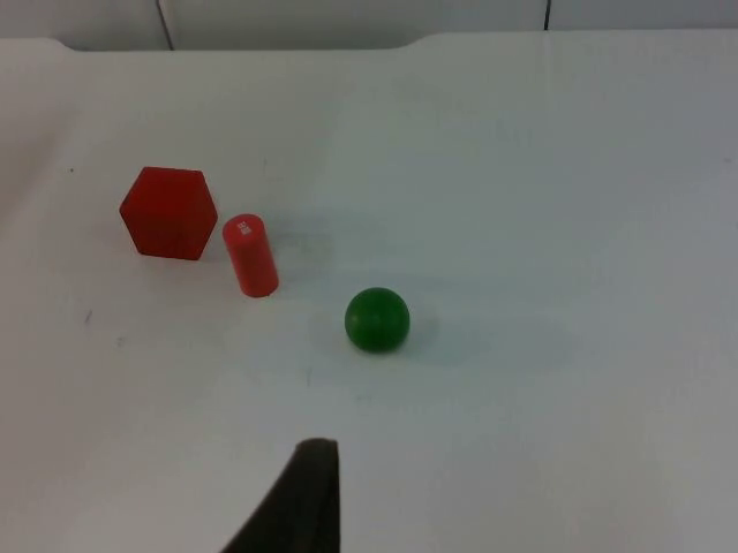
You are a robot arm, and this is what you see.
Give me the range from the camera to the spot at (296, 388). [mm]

~463 millimetres.

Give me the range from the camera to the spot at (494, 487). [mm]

~410 millimetres.

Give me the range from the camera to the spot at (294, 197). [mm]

~587 millimetres.

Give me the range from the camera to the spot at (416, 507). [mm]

~405 millimetres.

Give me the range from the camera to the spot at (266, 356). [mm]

~481 millimetres.

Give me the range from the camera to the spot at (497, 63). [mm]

~699 millimetres.

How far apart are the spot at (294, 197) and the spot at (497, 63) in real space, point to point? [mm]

~265 millimetres.

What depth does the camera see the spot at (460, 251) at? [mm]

~535 millimetres.

